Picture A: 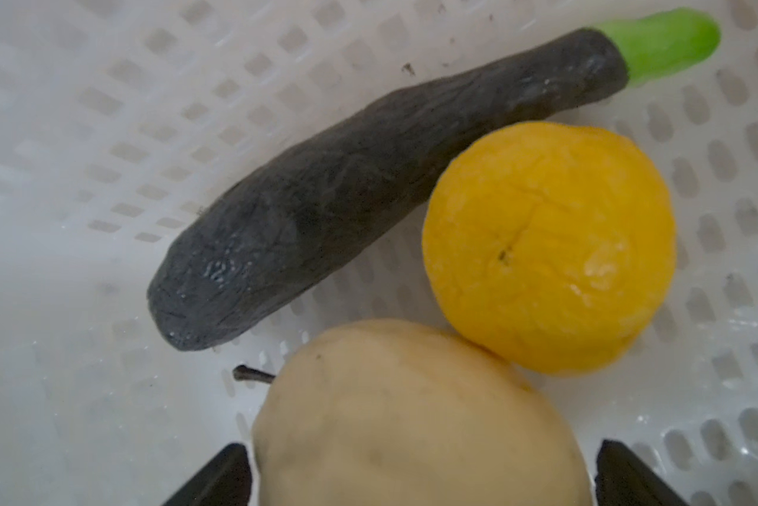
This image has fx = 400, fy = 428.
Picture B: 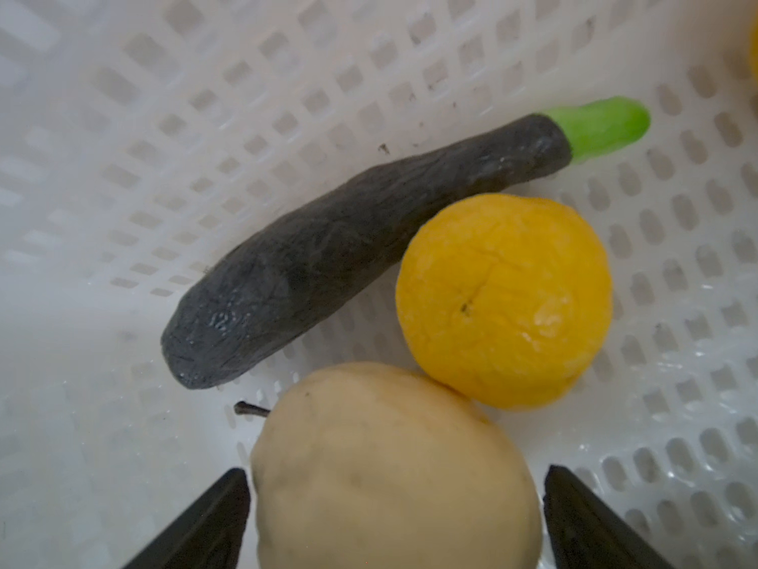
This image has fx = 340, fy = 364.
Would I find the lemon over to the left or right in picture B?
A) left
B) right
B)
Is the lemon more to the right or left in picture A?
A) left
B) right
B)
